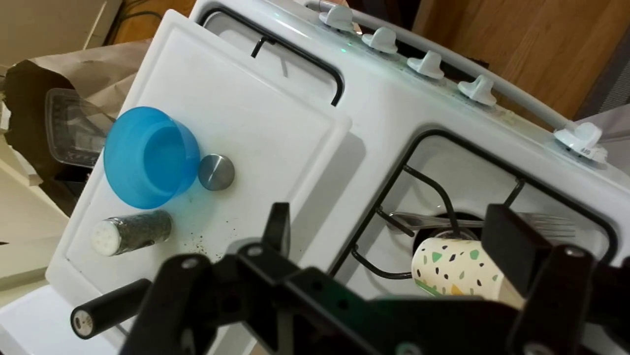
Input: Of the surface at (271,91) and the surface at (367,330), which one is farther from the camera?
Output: Measured from the camera, the farther of the surface at (367,330) and the surface at (271,91) is the surface at (271,91).
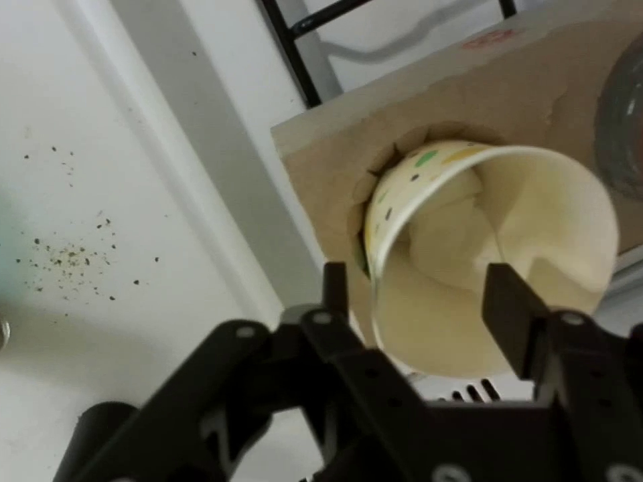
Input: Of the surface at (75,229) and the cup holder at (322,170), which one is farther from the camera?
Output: Measured from the camera, the farther of the cup holder at (322,170) and the surface at (75,229) is the surface at (75,229).
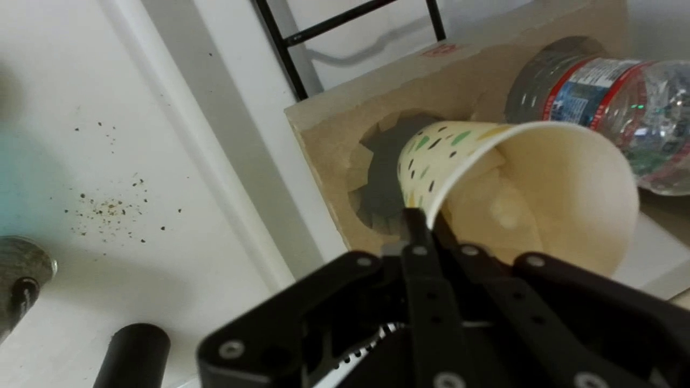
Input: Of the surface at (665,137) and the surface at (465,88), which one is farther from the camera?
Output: Measured from the camera, the farther of the surface at (465,88) and the surface at (665,137) is the surface at (465,88).
